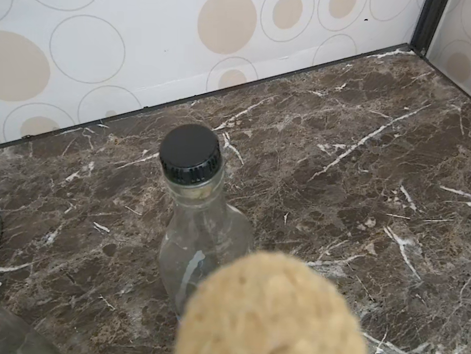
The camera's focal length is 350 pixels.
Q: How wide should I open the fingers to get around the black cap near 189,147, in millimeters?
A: About 28 mm
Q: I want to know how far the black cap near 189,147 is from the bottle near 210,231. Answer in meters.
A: About 0.054 m
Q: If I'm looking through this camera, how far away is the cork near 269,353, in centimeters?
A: About 5.3 cm
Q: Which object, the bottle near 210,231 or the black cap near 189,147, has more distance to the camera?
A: The bottle
